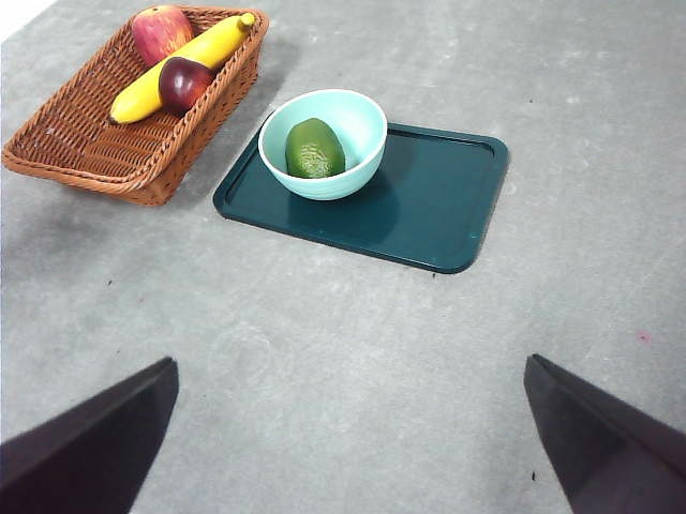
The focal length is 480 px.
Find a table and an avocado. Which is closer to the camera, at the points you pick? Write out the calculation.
Table: at (323, 343), depth ≈ 39.1 cm
Avocado: at (313, 148), depth ≈ 45.2 cm
Compare the depths: 39.1 < 45.2
Answer: table
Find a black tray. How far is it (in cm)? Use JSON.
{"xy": [440, 205], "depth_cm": 45.1}
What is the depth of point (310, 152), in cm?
45.1
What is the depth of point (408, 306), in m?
0.399
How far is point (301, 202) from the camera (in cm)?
47.9
